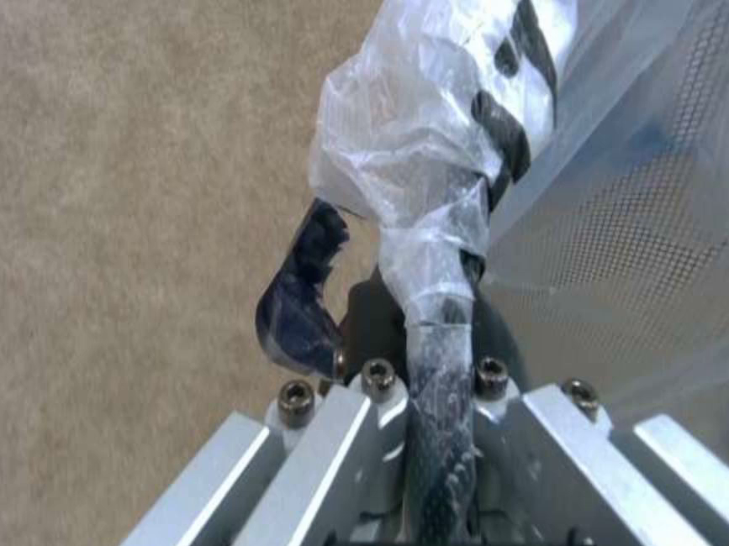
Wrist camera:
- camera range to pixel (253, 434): 0.08m
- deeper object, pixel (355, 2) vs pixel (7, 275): pixel (355, 2)
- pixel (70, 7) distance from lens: 0.53m
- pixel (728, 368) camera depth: 0.19m
